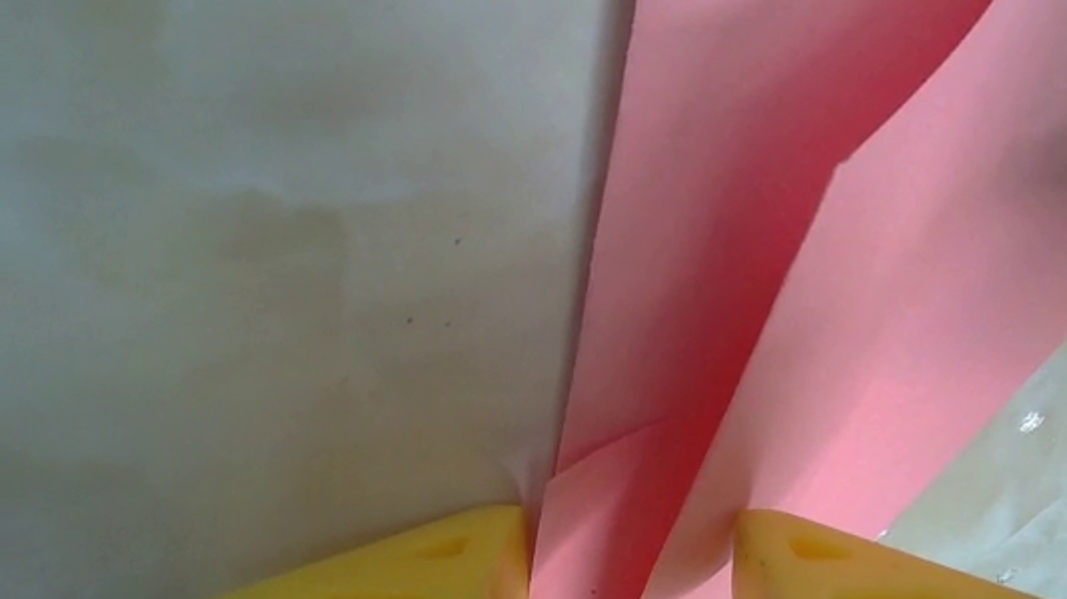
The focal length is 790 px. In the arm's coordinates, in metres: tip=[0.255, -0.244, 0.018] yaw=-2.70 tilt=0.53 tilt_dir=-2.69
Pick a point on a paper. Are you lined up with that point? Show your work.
Paper: pixel (880, 172)
Where the gripper would land: (613, 519)
Error right in the picture ≈ 0.036 m
Error up in the picture ≈ 0.039 m
Picture right, in the arm's axes = (cos(yaw), sin(yaw)) = (cos(-2.70), sin(-2.70)) = (-0.904, -0.427)
Picture up, in the arm's axes = (-sin(yaw), cos(yaw)) = (0.427, -0.904)
Move = error right × picture right + error up × picture up = 0.036 × (-0.904, -0.427) + 0.039 × (0.427, -0.904) = (-0.016, -0.051) m
New position = tip + move = (0.255, -0.244) + (-0.016, -0.051) = (0.239, -0.295) m
Distance to move = √((-0.016)² + (-0.051)²) = 0.053 m
Lined up (within 0.02 m)? 0.053 ≥ 0.02, so no
